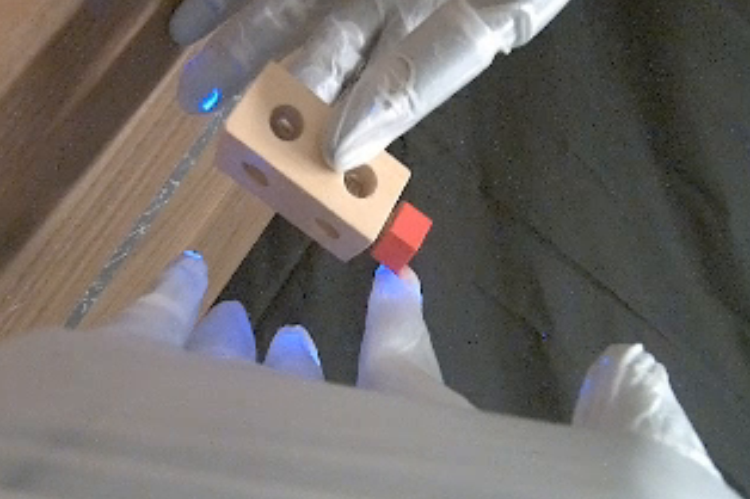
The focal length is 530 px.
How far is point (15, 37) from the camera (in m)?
0.183
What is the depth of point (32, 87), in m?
0.201
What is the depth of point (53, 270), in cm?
28.1
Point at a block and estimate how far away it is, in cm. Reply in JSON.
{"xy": [333, 204], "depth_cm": 17.8}
